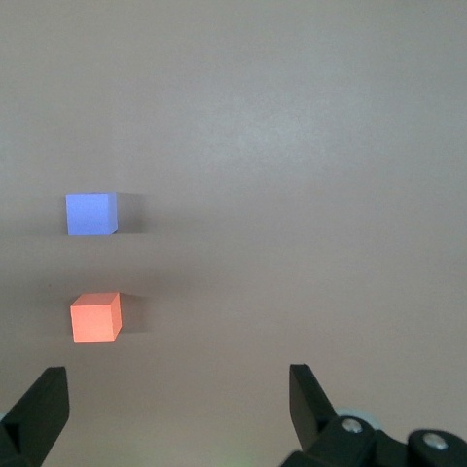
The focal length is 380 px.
Q: Comparing the gripper with the blue block @ [91, 211], is the gripper the one farther to the right? Answer in JSON.
A: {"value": true}
Q: Quick check: if the gripper pushes 20 cm straight ahead, do the fingertips go beyond the blue block @ [91, 211]? Answer in JSON.
A: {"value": false}
Q: Should the orange block @ [96, 311] be slid right or left to be centred horizontally, assuming the camera doesn't move? Answer in JSON.
A: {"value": "right"}
Q: Compared with the orange block @ [96, 311], is the blue block @ [91, 211] down or up in the picture? Answer in JSON.
A: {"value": "up"}
